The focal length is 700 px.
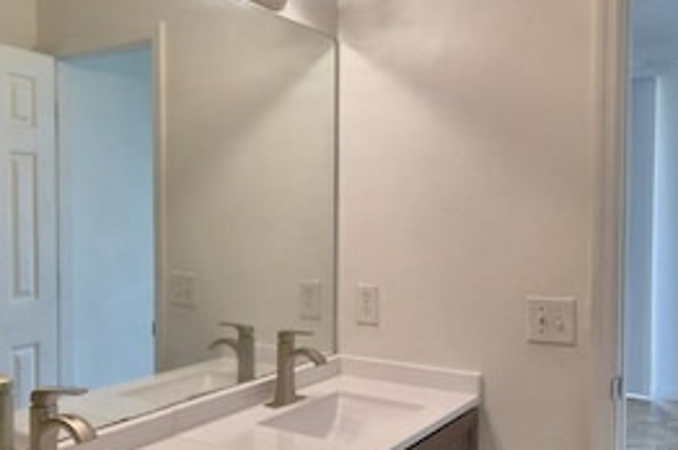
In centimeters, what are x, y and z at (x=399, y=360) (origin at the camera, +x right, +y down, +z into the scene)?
(17, 41, 212)

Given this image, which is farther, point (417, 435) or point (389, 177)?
point (389, 177)

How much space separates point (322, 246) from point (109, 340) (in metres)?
0.81

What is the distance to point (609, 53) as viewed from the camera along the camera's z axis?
1.82 metres

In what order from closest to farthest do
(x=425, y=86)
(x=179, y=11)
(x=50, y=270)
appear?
(x=50, y=270) < (x=179, y=11) < (x=425, y=86)

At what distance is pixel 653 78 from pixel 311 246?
12.7 ft

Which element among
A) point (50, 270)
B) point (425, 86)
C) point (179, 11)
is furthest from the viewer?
point (425, 86)

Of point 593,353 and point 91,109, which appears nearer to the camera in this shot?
point 91,109

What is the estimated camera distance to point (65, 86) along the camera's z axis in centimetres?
147

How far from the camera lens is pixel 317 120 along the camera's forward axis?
7.14ft

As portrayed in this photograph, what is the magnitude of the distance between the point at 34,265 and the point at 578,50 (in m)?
1.42

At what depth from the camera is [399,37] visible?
213cm

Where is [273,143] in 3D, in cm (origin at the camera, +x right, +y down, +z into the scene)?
(-20, -24, 206)

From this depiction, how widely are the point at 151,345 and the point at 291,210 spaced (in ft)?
2.04

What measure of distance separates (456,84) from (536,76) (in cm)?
22

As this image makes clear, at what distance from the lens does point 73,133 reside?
4.92ft

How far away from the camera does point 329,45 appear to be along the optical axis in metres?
2.20

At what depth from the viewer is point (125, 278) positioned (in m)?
1.62

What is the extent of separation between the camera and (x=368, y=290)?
7.12ft

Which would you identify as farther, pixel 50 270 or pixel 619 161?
pixel 619 161

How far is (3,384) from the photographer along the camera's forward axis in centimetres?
127

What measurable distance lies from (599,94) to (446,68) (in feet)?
1.40

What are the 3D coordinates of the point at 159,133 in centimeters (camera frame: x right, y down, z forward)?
(-45, -23, 172)
